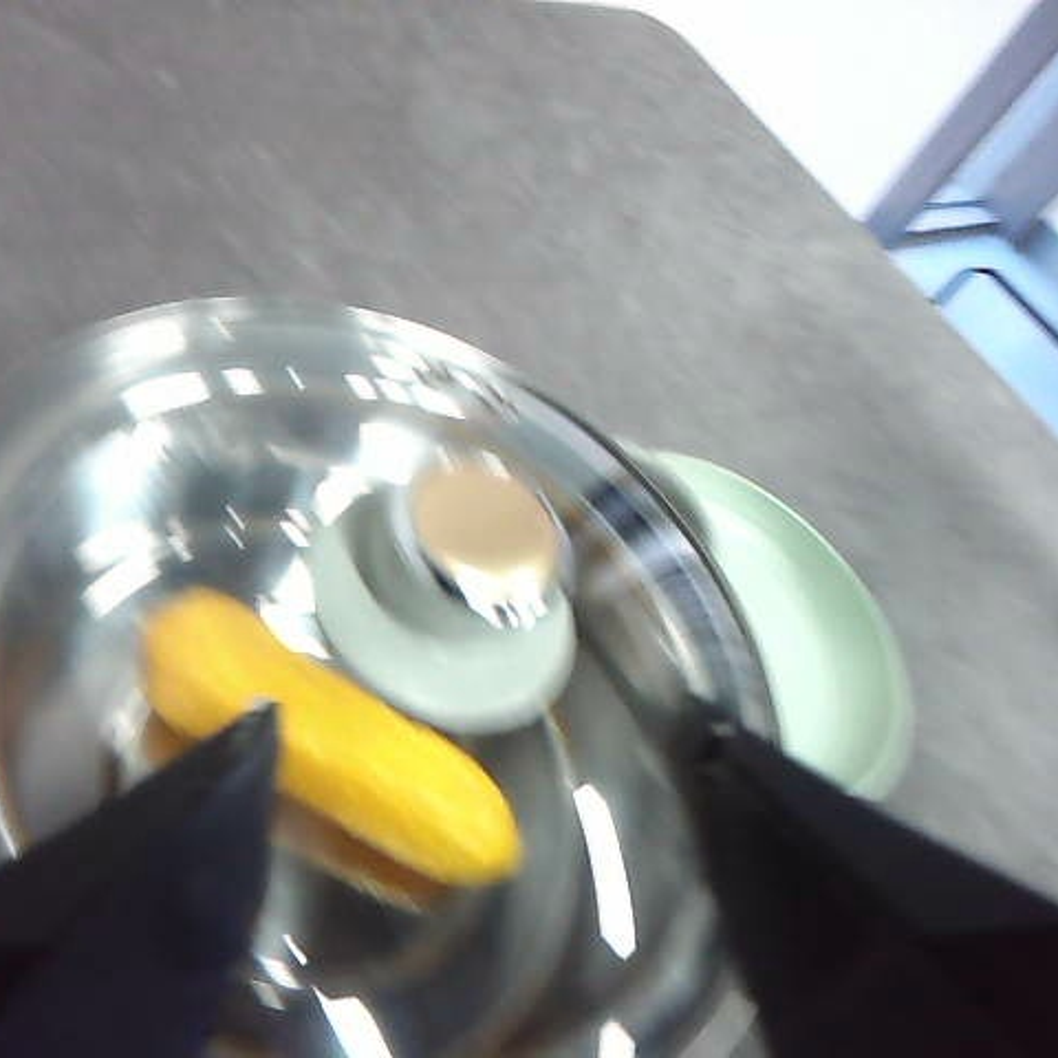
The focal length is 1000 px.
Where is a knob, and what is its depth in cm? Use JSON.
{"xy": [477, 541], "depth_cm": 23.0}
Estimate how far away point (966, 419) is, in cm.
76.3
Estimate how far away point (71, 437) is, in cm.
28.4
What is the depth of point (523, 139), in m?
0.749
